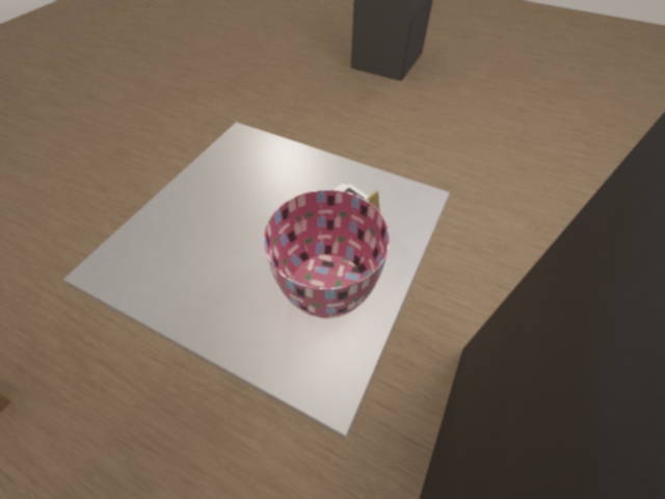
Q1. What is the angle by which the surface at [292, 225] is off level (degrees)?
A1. 84 degrees.

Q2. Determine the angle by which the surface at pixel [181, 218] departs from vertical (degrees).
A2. 90 degrees.

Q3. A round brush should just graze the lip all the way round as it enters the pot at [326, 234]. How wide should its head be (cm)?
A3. 22.7 centimetres.

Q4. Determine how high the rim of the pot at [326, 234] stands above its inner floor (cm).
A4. 18.2 centimetres.

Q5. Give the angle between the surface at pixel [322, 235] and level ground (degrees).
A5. 75 degrees.

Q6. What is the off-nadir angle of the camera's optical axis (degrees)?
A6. 36 degrees.

